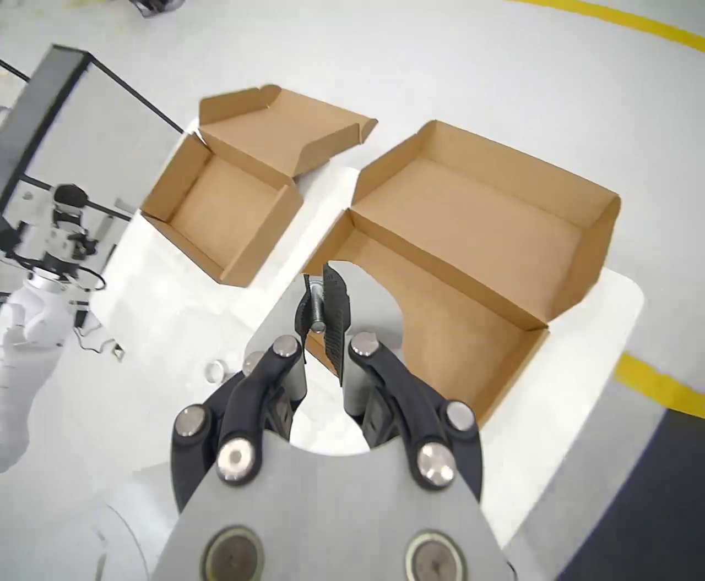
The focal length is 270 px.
<question>How far apart are the spot at column 282, row 383 and the spot at column 302, row 128 in real space, point to point?
a) 47.1 inches
b) 25.3 inches
c) 13.6 inches</question>
<answer>b</answer>
<question>How far apart are the spot at column 236, row 229 and the spot at column 133, row 356 in real space, point to point?
a) 15.0 inches
b) 26.3 inches
c) 46.1 inches
d) 80.9 inches</question>
<answer>a</answer>
<question>How far apart are the spot at column 340, row 22 and the spot at column 531, row 200 in real space, point to point?
a) 43.2 inches
b) 116.9 inches
c) 71.0 inches</question>
<answer>c</answer>
<question>Compare the depth of the spot at column 531, row 200 and the spot at column 302, row 128; which is closer to the camera?
a) the spot at column 531, row 200
b) the spot at column 302, row 128</question>
<answer>a</answer>
<question>Camera-wise, the spot at column 133, row 356 or the spot at column 340, row 22, which is closer?
a) the spot at column 340, row 22
b) the spot at column 133, row 356</question>
<answer>b</answer>
<question>What's the distance to the spot at column 282, row 383 from the camera position?
a) 3.1 inches
b) 2.0 inches
c) 4.8 inches
d) 1.3 inches</question>
<answer>a</answer>
<question>Need depth of the spot at column 236, row 229 from the camera.
a) 22.4 inches
b) 36.2 inches</question>
<answer>a</answer>
